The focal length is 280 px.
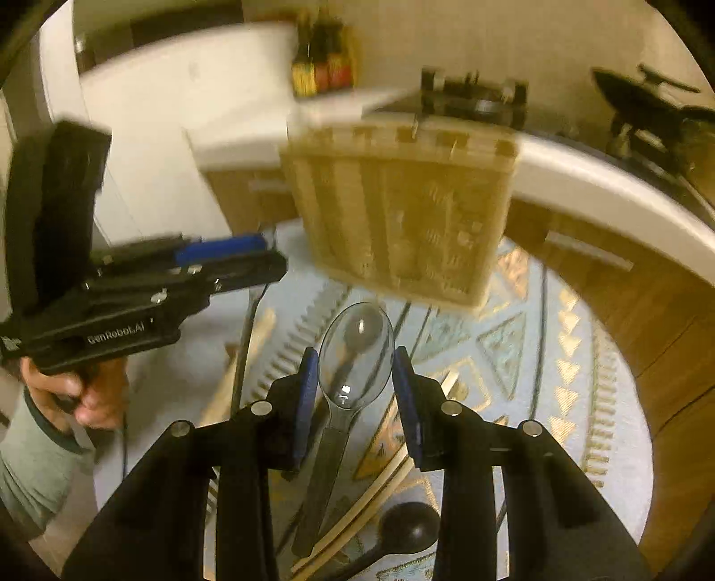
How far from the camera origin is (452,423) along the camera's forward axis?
0.230ft

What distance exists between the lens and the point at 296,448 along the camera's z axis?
6.7cm

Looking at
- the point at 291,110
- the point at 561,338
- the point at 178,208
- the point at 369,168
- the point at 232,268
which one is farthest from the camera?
the point at 291,110

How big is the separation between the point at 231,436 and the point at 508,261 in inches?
10.98

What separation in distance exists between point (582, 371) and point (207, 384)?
326 mm

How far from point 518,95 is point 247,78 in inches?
23.21

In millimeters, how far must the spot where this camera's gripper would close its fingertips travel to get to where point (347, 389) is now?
34

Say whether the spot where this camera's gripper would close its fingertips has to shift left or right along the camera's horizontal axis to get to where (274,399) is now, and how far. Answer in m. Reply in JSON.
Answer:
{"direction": "left", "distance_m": 0.028}

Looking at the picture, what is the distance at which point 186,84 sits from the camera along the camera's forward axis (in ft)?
1.121

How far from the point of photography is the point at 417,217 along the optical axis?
0.178m

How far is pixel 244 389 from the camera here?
0.180 m

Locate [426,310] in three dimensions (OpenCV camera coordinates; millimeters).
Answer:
(60, 16, 229)

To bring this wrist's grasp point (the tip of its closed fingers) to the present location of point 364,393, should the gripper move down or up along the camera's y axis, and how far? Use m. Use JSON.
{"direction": "down", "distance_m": 0.023}

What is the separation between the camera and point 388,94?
52.3cm

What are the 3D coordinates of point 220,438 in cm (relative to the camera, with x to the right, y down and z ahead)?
(-3.8, 4.2, 6.3)

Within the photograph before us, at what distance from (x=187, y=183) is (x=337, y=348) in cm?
49.2

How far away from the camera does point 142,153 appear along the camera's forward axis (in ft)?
1.081

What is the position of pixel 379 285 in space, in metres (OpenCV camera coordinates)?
(0.021, -0.006, 0.249)

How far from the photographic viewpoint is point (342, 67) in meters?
0.570

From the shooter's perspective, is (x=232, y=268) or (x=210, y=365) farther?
(x=210, y=365)

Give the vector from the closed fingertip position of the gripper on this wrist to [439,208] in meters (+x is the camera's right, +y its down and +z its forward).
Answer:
(0.052, -0.089, 0.035)

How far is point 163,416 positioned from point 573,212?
1.543ft

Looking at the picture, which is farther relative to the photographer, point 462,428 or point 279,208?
point 279,208

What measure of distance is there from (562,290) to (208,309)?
0.380 metres

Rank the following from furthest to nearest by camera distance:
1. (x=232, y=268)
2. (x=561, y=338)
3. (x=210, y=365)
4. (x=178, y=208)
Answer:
1. (x=178, y=208)
2. (x=210, y=365)
3. (x=561, y=338)
4. (x=232, y=268)

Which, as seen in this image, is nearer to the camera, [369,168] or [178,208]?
[369,168]

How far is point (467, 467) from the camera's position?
5.3cm
